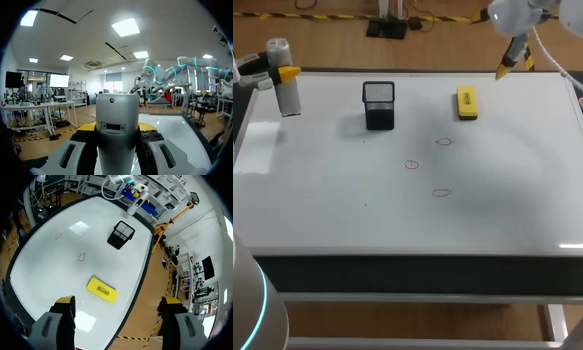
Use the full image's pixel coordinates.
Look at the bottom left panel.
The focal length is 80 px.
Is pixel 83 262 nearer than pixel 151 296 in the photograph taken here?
Yes

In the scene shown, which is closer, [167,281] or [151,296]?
[151,296]

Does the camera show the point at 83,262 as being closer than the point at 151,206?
Yes

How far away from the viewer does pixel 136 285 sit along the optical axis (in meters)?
0.342

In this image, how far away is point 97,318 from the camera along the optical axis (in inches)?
8.84

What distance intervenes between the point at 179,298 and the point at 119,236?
3.069 m

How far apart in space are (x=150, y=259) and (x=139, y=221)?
1255mm

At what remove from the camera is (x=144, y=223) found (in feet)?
1.907

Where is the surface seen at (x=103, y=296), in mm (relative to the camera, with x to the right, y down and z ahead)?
(-49, 108, 242)

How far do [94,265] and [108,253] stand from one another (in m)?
0.087

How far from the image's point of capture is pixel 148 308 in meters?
1.234

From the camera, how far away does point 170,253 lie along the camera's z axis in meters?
2.167

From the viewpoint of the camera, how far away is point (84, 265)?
0.883 feet

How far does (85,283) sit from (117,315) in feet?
0.584

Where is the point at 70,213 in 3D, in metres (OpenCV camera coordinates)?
(-0.275, -0.293, 0.301)

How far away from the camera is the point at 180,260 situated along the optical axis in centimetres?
236.0

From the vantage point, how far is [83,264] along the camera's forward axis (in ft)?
0.881
